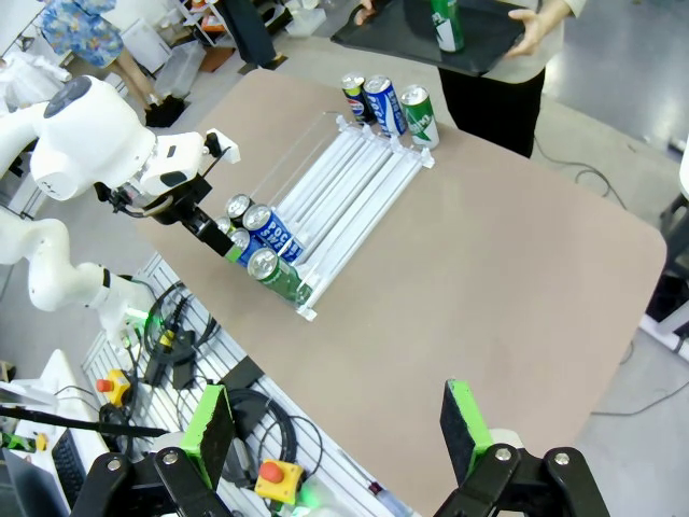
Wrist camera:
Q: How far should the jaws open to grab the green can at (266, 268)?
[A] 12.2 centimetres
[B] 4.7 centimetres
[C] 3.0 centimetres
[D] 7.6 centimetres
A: [B]
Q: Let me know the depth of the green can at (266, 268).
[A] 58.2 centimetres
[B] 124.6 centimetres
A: [A]
